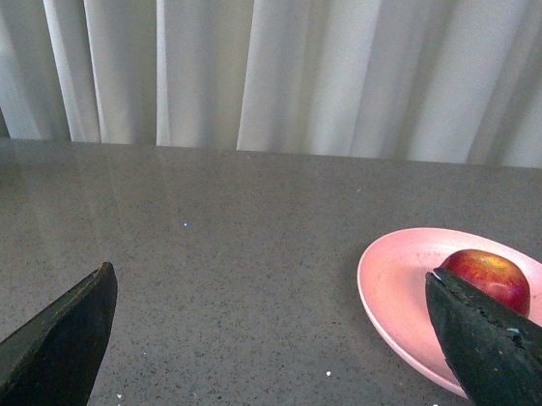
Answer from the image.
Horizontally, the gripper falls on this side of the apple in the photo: left
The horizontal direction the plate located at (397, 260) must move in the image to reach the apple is right.
